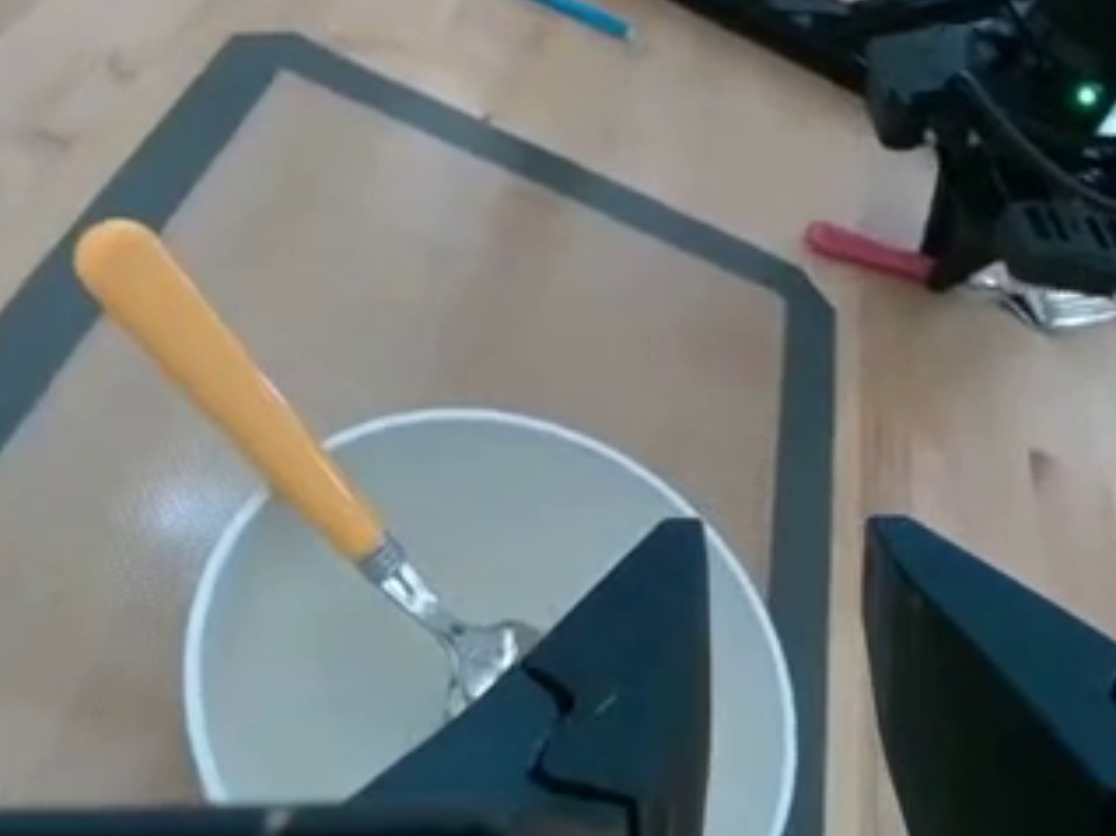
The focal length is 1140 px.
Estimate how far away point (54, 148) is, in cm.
40.0
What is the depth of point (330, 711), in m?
0.308
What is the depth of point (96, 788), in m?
0.277
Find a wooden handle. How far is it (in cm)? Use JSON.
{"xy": [131, 274], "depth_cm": 24.0}
